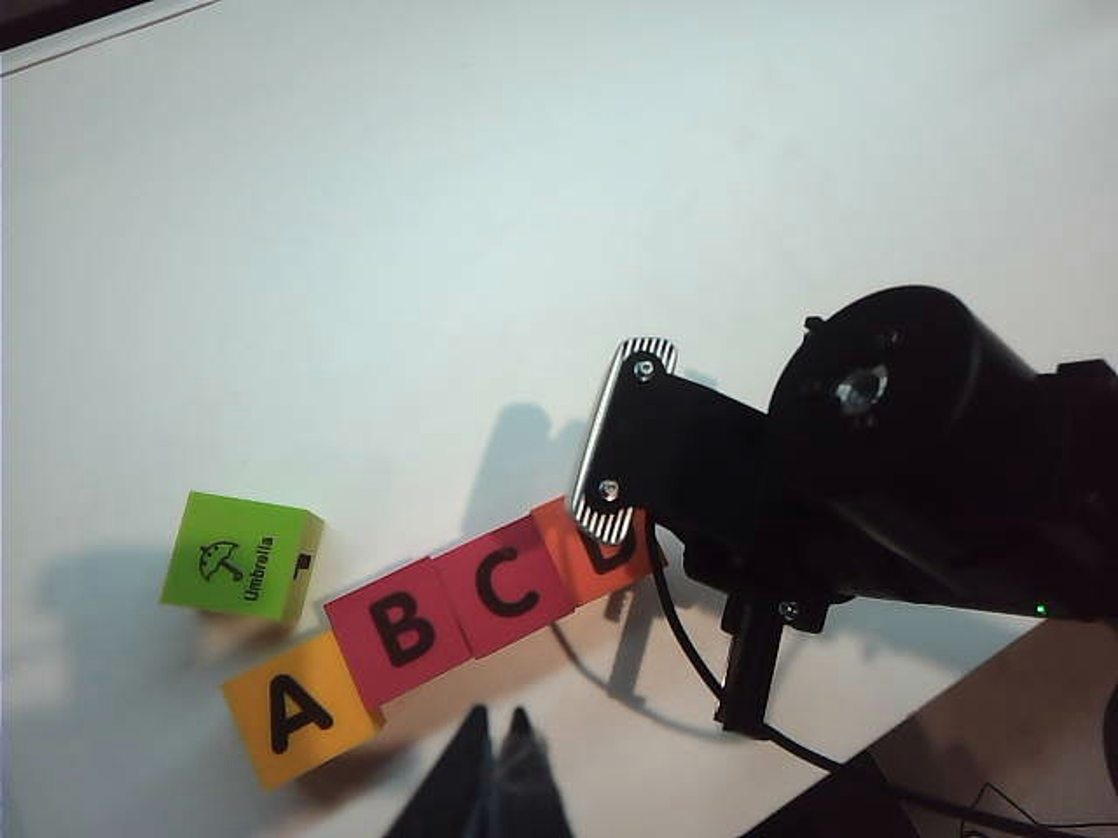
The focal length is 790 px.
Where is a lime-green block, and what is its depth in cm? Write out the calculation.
Pixel: (245, 556)
Edges: (233, 613), (253, 501)
Size in pixels = sqrt((253 - 233)^2 + (613 - 501)^2) = 114 px
True size: about 4.9 cm
Distance = focal length * true size / size in pixels = 790 * 4.9 / 114 = 34.0 cm
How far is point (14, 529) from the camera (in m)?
0.391
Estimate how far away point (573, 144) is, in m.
0.483
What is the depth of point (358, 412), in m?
0.428
